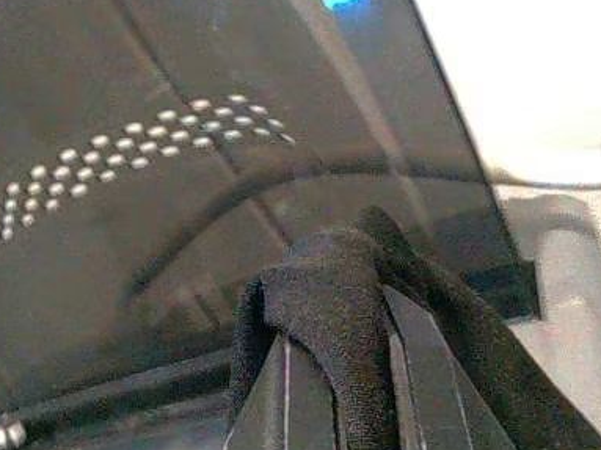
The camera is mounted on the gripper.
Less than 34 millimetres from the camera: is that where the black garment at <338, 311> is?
no
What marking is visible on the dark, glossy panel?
A curved band of light dots
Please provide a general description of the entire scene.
A gripper with dark jaws holds a piece of black fabric in front of a dark, glossy panel. The panel bears a curved band of light dots and shows several faint reflections. A bright white area and pale, rounded shapes are visible on the right side.
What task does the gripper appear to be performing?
The gripper appears to be moving a piece of dark fabric, possibly while loading or unloading a laundry machine.
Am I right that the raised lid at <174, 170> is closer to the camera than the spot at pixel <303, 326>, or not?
no
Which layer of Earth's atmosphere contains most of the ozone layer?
The stratosphere
